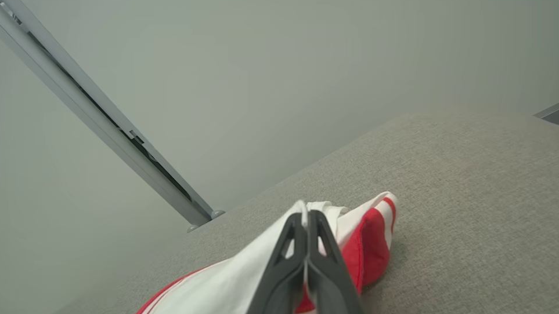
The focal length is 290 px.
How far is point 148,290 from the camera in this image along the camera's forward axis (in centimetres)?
33.0

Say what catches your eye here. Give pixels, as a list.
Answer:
- white cloth (209, 306)

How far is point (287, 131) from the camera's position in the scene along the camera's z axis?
0.638 metres

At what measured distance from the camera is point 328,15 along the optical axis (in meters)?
0.547

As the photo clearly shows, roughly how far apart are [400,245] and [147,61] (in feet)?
1.832

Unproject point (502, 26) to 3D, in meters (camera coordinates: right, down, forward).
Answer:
(0.436, -0.256, 0.549)

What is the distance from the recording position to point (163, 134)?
2.078 feet

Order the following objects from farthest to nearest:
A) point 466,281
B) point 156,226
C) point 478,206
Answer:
point 156,226, point 478,206, point 466,281

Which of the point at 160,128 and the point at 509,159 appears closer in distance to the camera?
the point at 509,159

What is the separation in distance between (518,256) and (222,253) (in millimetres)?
265

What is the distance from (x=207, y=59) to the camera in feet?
1.892

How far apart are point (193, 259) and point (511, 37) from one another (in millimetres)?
708

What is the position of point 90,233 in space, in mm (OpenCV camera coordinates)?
(-461, 188, 706)

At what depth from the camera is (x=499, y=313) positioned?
134mm

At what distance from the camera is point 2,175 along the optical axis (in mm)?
633

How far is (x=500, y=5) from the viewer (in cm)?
53.4

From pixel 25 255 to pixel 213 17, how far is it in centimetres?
73.3

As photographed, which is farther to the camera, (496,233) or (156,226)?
(156,226)
